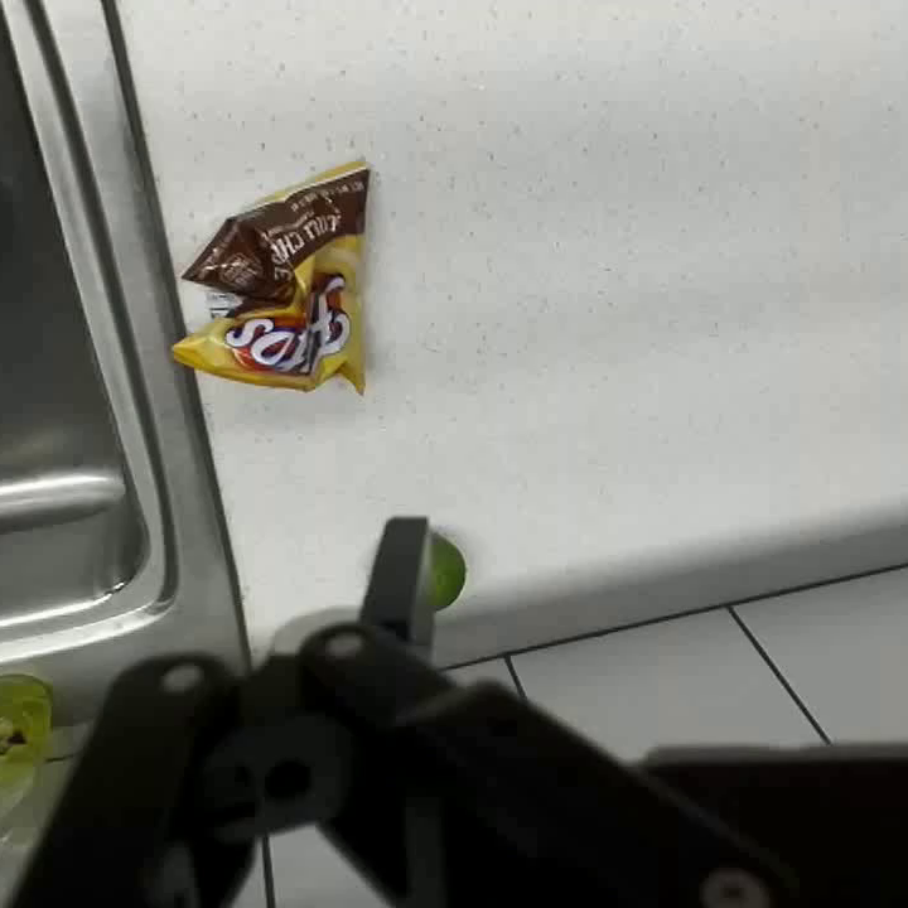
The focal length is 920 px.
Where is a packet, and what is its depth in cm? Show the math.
Location: (280, 260)
Opposite edges: (268, 385), (272, 196)
Span in the image = sqrt((272 - 268)**2 + (385 - 196)**2) = 189 px
Real span ~ 10.0 cm
Distance = focal length * real span / span in the image = 920 * 10.0 / 189 = 48.7 cm
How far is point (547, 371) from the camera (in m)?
0.620
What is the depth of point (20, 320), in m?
0.626
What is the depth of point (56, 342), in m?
0.640
